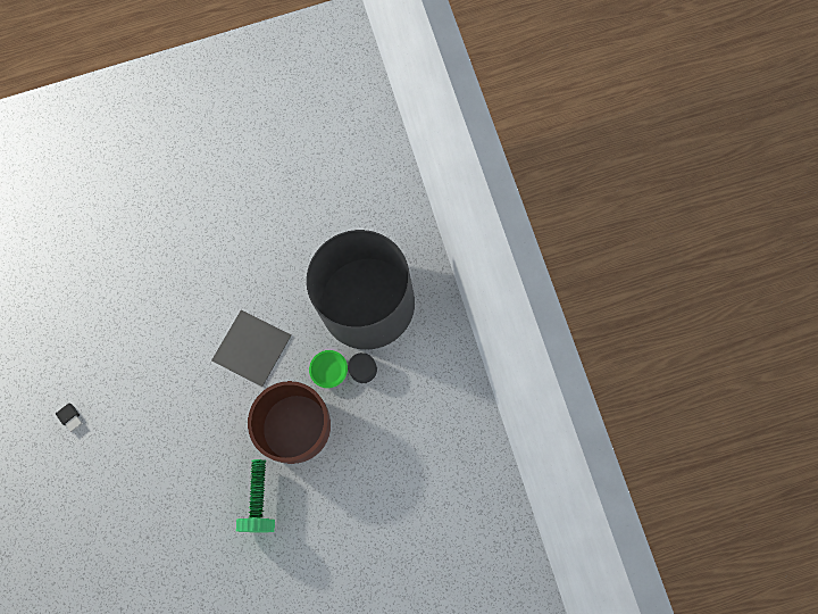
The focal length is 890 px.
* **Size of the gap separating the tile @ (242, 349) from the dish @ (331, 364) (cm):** 4.7
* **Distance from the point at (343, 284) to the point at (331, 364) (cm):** 11.2
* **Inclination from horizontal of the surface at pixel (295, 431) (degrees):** 0
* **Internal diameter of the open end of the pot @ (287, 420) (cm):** 9.3
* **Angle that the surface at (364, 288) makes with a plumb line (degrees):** 90
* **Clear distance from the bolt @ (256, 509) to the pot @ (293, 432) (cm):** 0.6
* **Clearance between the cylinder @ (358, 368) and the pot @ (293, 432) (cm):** 4.9
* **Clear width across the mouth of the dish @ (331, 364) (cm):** 4.6
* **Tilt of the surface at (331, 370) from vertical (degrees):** 90
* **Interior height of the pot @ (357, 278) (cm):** 10.3
